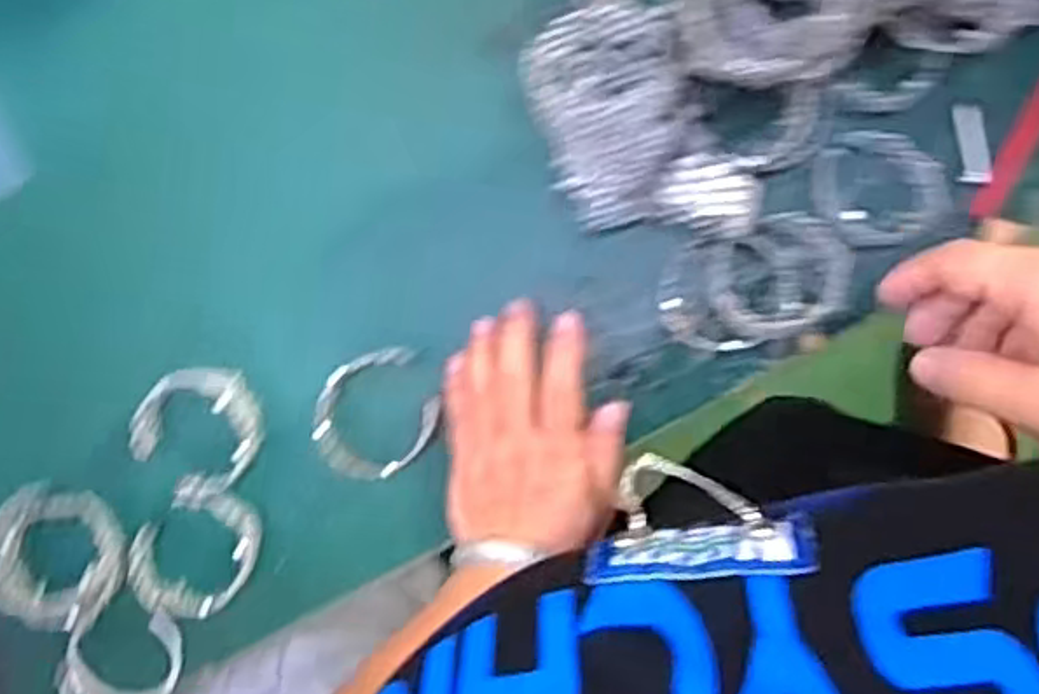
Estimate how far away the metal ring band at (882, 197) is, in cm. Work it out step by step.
Opposite edges: (810, 190), (953, 190)
Actual size ≈ 7.2 cm
Apparent size = 953 − 810 = 143 px
Focal length ≈ 990 px
Distance = focal length × actual size / apparent size = 990 × 7.2 / 143 = 49.8 cm
